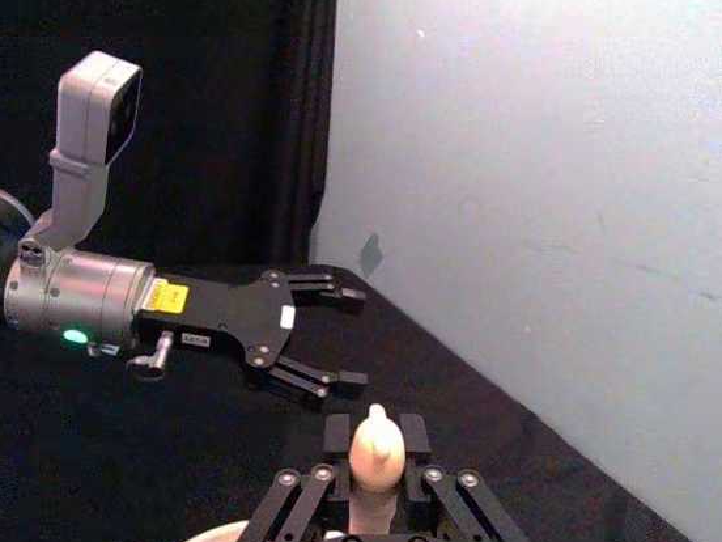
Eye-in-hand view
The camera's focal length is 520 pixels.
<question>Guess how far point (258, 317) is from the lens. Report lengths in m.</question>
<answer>0.333m</answer>
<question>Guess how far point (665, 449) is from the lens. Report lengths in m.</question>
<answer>0.409m</answer>
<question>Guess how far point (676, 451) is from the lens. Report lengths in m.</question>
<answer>0.400m</answer>
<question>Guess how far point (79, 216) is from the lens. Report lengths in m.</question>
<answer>0.275m</answer>
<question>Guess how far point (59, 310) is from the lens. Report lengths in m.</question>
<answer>0.304m</answer>
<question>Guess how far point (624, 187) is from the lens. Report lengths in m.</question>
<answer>0.432m</answer>
